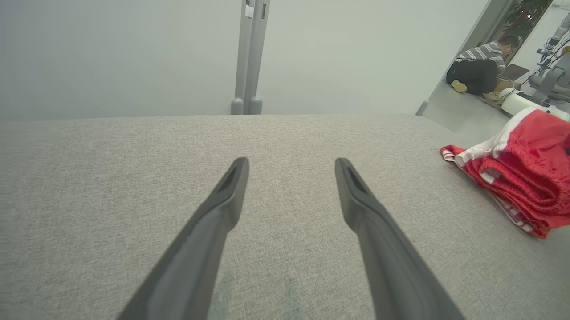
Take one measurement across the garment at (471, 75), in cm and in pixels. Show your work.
True size ≈ 35.5 cm
Endpoints: (471, 61), (471, 93)
Size in pixels = 93 − 61 = 32 px
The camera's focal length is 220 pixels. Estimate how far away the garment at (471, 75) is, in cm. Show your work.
Distance from the camera = focal length × true size / size in pixels = 220 × 35.5 / 32 = 244.1 cm
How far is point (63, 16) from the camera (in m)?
0.365
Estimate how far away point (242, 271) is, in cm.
15.8
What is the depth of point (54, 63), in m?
0.400
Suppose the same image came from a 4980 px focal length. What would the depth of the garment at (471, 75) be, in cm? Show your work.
Distance from the camera = focal length × true size / size in pixels = 4980 × 35.5 / 32 = 5524.7 cm
